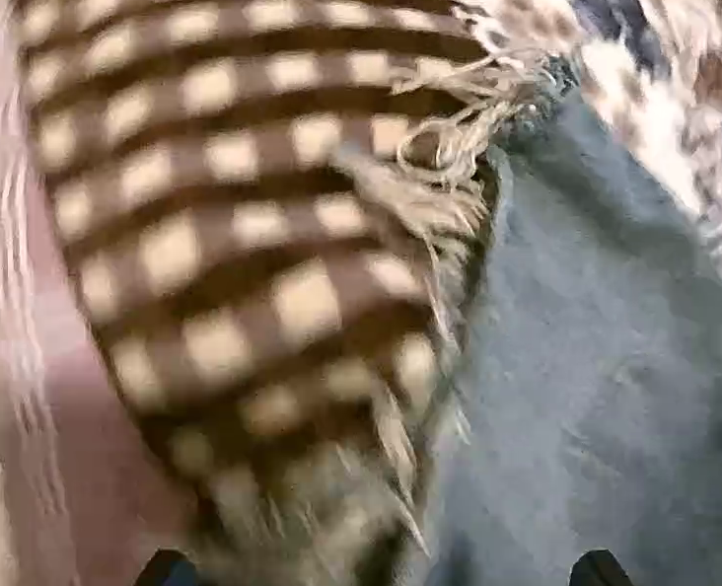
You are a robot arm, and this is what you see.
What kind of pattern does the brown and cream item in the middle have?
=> It has a checked pattern of cream squares on brown.
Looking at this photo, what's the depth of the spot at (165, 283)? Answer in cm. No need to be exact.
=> 19 cm
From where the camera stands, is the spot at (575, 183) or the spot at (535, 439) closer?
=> the spot at (535, 439)
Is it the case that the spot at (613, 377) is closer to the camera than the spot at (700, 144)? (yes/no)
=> yes
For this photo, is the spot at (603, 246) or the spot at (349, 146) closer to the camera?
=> the spot at (349, 146)
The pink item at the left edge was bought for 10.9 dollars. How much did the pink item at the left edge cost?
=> The pink item cost 10.9 dollars.
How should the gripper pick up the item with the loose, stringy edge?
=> It should grasp the main body of the cloth and avoid tugging on the loose threads, which could snag or unravel.
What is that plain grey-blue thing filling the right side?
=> It is a piece of grey-blue fabric.
